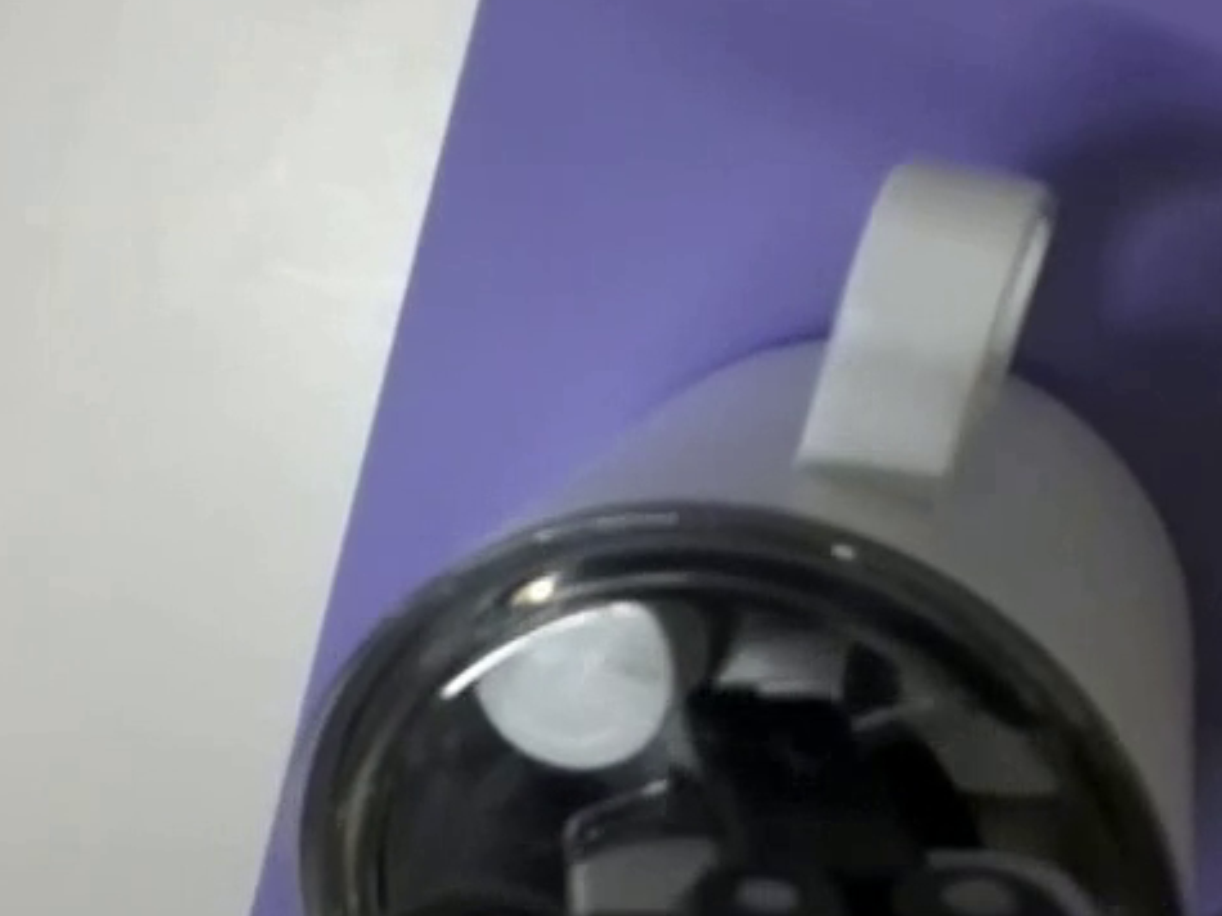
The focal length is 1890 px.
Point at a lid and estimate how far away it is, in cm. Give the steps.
Location: (528, 747)
Opposite edges: (321, 727), (1100, 719)
Span in pixels = sqrt((1100 - 321)**2 + (727 - 719)**2) = 779 px
Actual span ~ 7.5 cm
Distance = focal length * actual span / span in pixels = 1890 * 7.5 / 779 = 18.2 cm
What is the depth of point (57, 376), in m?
0.311
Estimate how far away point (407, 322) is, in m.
0.285
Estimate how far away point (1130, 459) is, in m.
0.252
